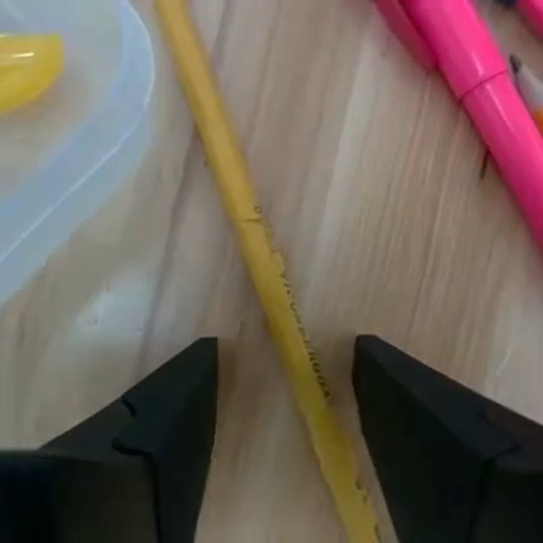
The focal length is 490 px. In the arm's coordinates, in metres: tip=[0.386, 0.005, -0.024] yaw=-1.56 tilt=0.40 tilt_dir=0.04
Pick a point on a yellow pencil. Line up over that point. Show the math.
Yellow pencil: at (266, 266)
Where the gripper would land: (289, 362)
Error right in the picture ~ -0.006 m
Error up in the picture ~ 0.020 m
Picture right, in the arm's axes = (cos(yaw), sin(yaw)) = (cos(-1.56), sin(-1.56)) = (0.011, -1.000)
Picture up, in the arm's axes = (-sin(yaw), cos(yaw)) = (1.000, 0.011)
Move = error right * picture right + error up * picture up = -0.006 * (0.011, -1.000) + 0.020 * (1.000, 0.011) = (0.020, 0.006) m
Target = tip + move = (0.386, 0.005) + (0.020, 0.006) = (0.406, 0.011) m
Distance to move = sqrt(0.020**2 + 0.006**2) = 0.021 m
Already lined up (within 0.02 m)? 0.021 >= 0.02, so no
